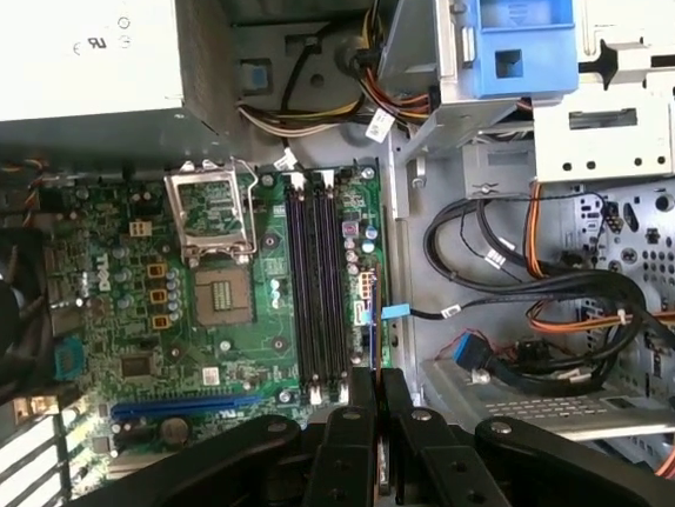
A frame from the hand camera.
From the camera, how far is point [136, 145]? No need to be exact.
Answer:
0.26m.
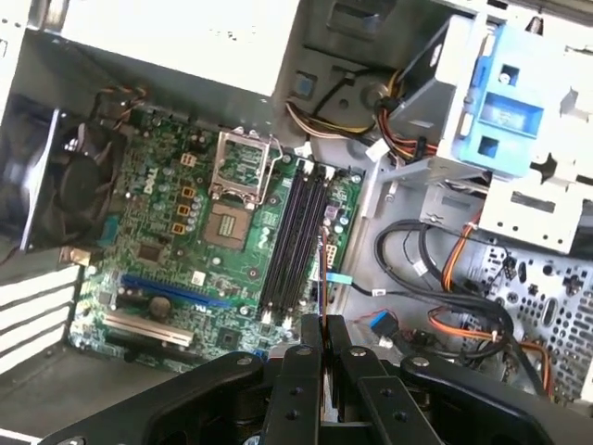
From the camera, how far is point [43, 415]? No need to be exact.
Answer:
0.27m.
